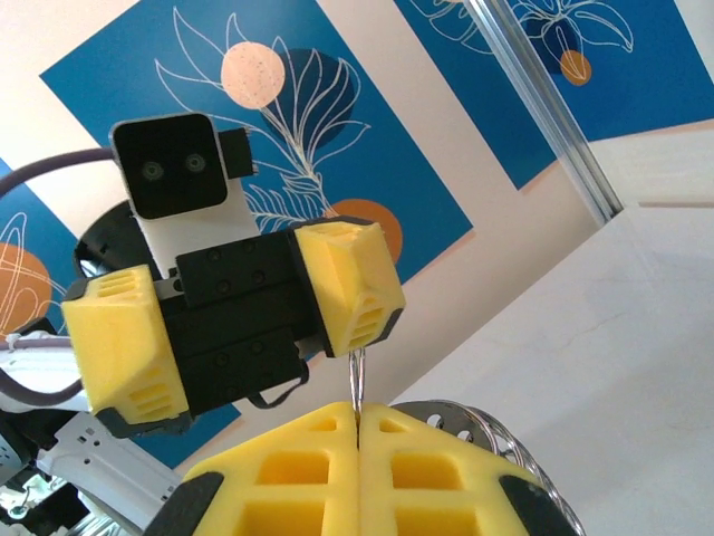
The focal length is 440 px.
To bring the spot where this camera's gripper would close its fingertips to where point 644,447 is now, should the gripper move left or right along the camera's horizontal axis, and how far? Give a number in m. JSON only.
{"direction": "right", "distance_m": 0.269}

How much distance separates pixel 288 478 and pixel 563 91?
33.19 inches

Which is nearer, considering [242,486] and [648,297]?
[242,486]

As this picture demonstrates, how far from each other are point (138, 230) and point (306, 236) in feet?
0.419

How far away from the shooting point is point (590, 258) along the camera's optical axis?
0.719 meters

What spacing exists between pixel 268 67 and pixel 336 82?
11.3cm

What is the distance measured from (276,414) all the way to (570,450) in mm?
505

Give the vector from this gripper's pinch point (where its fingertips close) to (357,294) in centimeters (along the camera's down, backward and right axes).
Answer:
(-2.5, -4.8, 0.0)

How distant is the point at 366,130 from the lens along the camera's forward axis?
750 millimetres

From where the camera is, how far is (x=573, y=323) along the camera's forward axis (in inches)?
24.13

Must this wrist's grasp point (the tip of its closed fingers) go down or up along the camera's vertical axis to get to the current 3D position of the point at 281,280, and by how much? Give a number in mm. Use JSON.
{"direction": "up", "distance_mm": 28}

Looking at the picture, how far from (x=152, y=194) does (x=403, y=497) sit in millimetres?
174

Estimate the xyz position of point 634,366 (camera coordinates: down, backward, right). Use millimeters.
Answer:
(110, -486, 313)

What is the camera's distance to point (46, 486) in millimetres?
1072

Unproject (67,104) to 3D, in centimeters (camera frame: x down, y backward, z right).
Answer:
(-25.0, -66.4, -43.9)

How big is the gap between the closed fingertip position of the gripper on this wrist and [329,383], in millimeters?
726

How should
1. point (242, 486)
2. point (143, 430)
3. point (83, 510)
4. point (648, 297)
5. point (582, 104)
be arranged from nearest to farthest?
point (242, 486) → point (143, 430) → point (648, 297) → point (582, 104) → point (83, 510)

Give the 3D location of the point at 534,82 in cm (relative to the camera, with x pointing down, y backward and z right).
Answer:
(-32.6, -76.3, 31.6)

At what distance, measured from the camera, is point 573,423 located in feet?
1.559

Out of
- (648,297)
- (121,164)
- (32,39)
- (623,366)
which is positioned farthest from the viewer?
(32,39)

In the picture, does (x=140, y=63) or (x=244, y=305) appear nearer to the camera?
(x=244, y=305)

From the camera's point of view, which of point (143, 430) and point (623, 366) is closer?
point (143, 430)

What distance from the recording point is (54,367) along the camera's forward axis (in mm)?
354

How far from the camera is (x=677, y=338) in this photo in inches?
18.83

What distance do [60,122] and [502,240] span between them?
0.763 m

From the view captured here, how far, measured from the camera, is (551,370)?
0.565 metres

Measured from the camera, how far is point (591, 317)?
0.598 m
